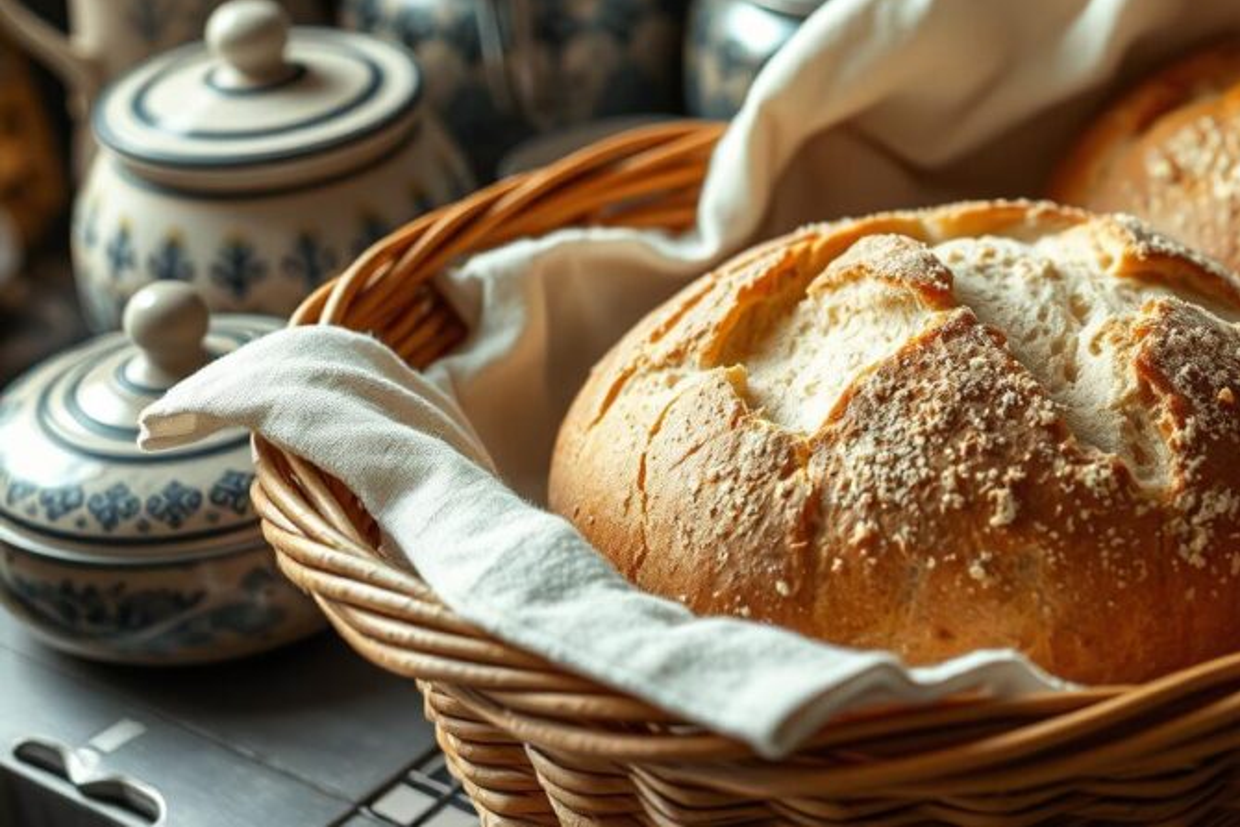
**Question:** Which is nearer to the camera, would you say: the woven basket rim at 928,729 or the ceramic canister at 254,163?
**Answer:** woven basket rim

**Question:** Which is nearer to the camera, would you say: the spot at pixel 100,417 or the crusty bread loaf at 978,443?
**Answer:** crusty bread loaf at 978,443

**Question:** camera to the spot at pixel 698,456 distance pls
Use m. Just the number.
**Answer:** 0.840

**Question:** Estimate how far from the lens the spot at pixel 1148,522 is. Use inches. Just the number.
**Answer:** 32.1

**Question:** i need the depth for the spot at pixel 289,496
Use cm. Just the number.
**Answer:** 84.5

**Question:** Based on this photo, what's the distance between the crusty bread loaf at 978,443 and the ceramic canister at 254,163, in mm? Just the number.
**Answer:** 349

